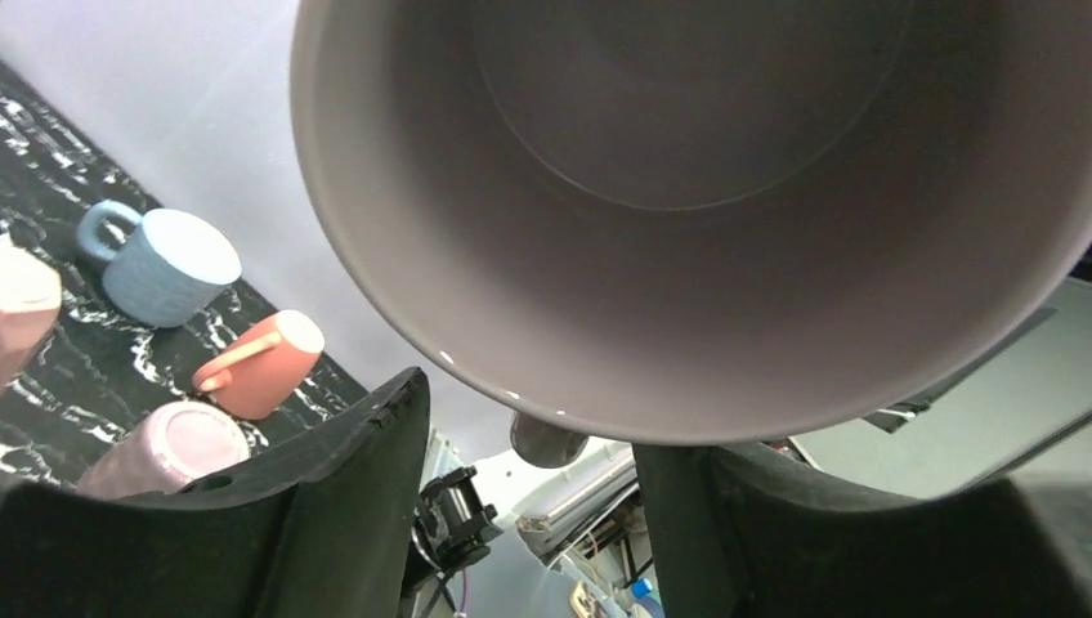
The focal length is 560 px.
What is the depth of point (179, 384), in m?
0.545
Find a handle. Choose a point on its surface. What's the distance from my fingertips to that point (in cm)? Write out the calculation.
Where the fingertips would meet: pixel (527, 380), depth: about 14.9 cm
Handle: pixel (214, 376), depth: about 54.7 cm
Forward = object depth - fingertip depth = 54.7 - 14.9 = 39.8 cm
Right of the fingertips: about -31.6 cm
Down from the fingertips: about 4.4 cm
Straight-line distance = sqrt(forward^2 + right^2 + down^2) = sqrt(39.8^2 + (-31.6)^2 + 4.4^2) = 51.0 cm
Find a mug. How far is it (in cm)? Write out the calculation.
Location: (171, 267)
Edge pixels: (106, 293), (195, 216)
Apparent size = sqrt((195 - 106)^2 + (293 - 216)^2) = 118 px
Real size: about 11.2 cm
Depth = focal length * real size / apparent size = 560 * 11.2 / 118 = 53.2 cm
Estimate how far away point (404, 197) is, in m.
0.098
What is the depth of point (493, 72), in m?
0.130
